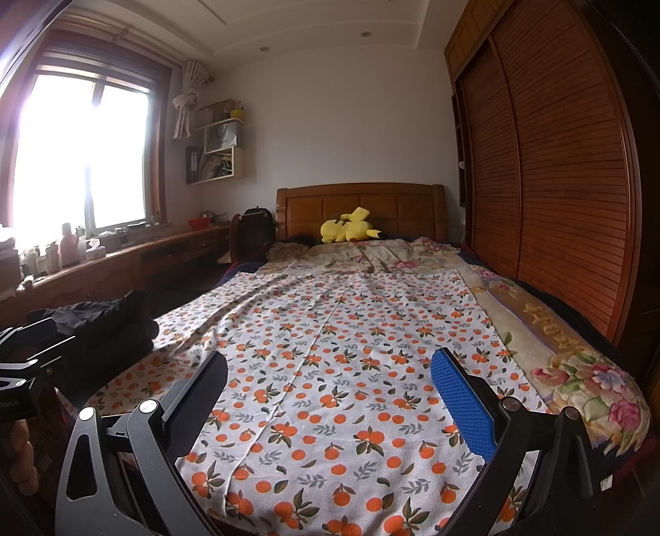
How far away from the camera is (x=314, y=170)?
2152mm

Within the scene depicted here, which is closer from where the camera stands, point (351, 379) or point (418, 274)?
point (351, 379)

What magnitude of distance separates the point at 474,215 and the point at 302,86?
1942 millimetres

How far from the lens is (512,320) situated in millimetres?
601

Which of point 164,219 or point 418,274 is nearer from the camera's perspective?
point 418,274

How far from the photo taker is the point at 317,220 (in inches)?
84.34

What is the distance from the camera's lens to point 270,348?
0.65 metres

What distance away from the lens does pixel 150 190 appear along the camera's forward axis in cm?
170.6

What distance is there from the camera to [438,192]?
6.497ft

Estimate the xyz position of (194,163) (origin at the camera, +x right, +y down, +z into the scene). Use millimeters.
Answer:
(-1321, -1140, 2032)

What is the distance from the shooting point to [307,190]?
2155 mm

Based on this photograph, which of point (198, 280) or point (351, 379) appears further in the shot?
point (198, 280)

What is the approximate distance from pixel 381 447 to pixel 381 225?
1918mm

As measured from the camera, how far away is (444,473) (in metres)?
0.24

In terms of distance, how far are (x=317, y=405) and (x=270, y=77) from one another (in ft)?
9.15

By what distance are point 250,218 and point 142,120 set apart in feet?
5.02

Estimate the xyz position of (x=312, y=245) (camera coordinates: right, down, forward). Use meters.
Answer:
(-0.143, -0.273, 1.986)
